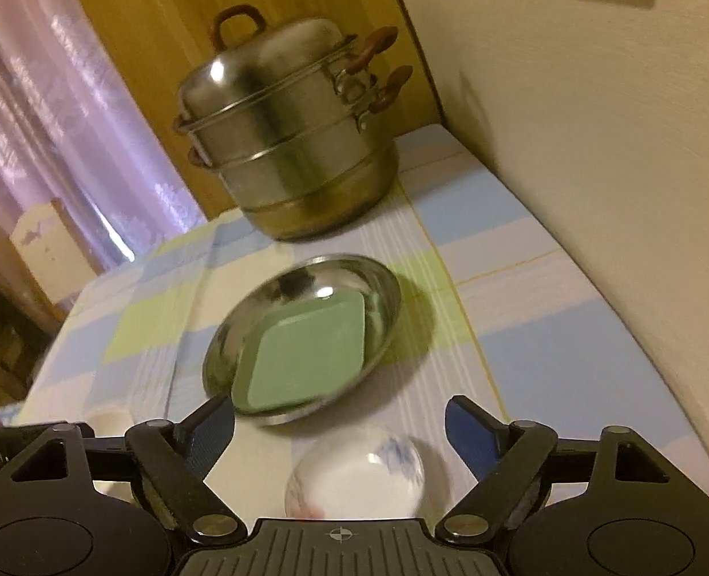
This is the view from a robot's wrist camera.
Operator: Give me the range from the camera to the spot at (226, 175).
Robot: 570 mm.
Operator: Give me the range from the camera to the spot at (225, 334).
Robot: 459 mm.
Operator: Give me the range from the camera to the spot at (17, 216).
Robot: 1572 mm.
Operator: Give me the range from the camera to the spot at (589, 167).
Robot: 290 mm.
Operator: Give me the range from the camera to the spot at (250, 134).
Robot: 502 mm.
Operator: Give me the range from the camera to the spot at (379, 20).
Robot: 644 mm.
